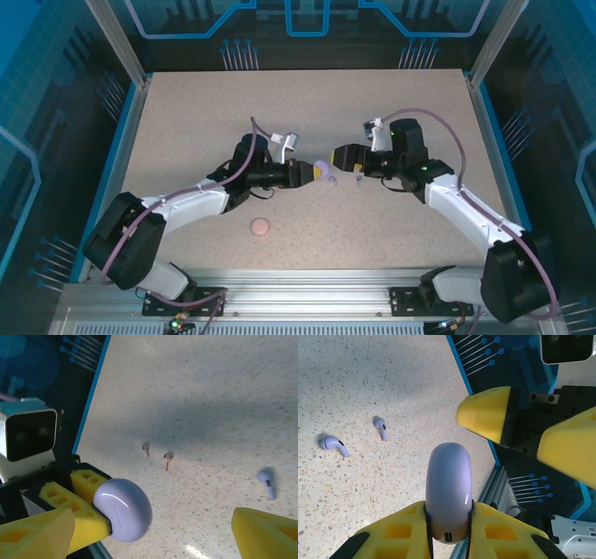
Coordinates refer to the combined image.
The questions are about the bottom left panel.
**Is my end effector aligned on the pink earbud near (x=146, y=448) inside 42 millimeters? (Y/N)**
N

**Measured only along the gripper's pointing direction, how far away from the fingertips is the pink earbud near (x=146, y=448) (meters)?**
0.271

